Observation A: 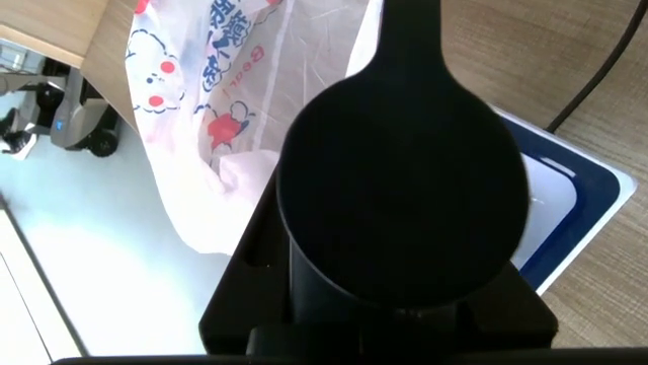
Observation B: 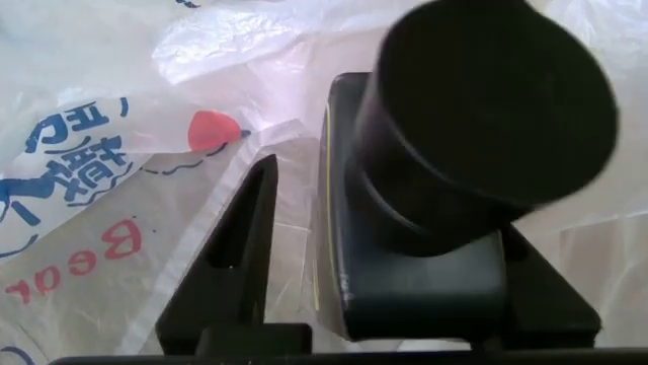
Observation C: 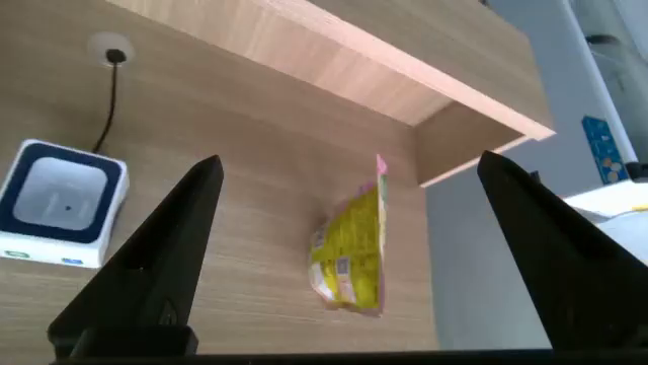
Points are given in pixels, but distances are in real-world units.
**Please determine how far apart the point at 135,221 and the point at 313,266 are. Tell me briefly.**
Around 22.1 cm.

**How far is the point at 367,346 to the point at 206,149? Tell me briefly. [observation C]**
Looks like 35.8 cm.

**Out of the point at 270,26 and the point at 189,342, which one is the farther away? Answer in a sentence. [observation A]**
I'd go with the point at 189,342.

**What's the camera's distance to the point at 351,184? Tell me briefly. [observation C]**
Approximately 55.2 cm.

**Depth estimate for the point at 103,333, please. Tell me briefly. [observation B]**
Somewhere near 13.5 cm.

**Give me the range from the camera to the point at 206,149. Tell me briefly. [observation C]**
Depth: 43.9 cm.

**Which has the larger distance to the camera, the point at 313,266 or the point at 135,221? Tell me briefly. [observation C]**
The point at 313,266.

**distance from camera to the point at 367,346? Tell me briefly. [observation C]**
47.5 cm or so.

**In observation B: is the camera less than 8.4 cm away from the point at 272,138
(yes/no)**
no

